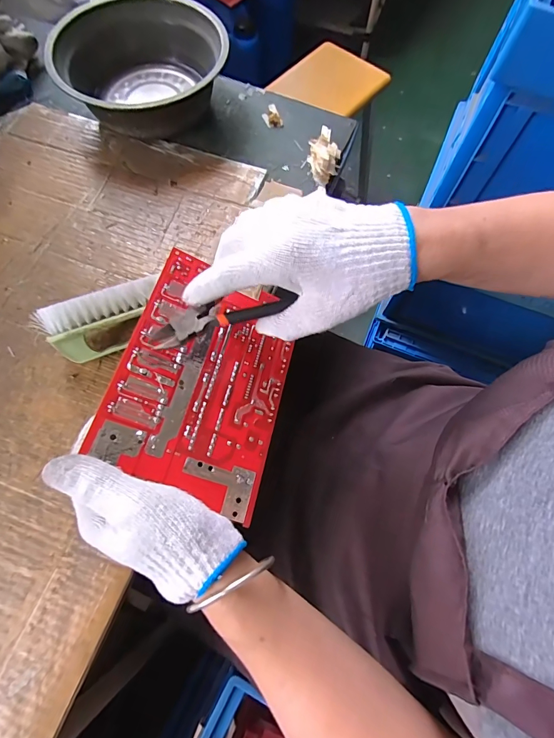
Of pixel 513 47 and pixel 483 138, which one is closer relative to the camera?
pixel 513 47

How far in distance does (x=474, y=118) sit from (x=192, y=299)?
1.354 feet

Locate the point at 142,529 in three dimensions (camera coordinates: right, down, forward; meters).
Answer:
(-0.079, 0.094, 0.216)

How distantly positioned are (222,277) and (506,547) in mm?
229

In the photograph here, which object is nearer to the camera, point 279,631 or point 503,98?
point 279,631

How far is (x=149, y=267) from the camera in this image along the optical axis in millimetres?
387

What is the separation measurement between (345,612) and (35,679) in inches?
10.01

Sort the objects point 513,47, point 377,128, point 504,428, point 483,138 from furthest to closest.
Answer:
1. point 377,128
2. point 483,138
3. point 513,47
4. point 504,428

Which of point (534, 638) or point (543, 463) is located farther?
point (543, 463)

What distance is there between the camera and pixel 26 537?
29.0 cm

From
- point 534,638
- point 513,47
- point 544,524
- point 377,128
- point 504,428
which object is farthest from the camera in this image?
point 377,128

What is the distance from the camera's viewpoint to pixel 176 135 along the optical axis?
444 mm

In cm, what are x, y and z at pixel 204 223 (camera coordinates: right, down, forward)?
(-7.8, -15.5, 40.9)

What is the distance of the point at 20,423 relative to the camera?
1.065 ft

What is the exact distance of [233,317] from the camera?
0.275 meters

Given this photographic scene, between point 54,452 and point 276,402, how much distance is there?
194mm

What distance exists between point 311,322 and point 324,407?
256 millimetres

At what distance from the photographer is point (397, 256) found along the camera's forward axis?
9.35 inches

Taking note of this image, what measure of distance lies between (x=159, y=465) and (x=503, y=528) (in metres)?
0.217

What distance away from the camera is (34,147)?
0.440 metres

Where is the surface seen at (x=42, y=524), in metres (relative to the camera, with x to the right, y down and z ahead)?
(-0.188, 0.125, 0.295)

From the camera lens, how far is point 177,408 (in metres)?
0.283

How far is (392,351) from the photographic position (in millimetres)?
878
